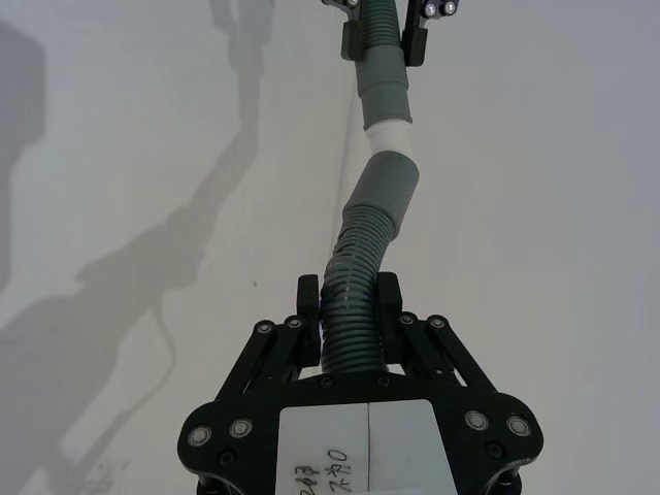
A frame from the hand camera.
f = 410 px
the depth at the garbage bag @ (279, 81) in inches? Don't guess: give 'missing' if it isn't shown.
missing
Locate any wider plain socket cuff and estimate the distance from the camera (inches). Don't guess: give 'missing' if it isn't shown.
(391, 186), 6.9 in
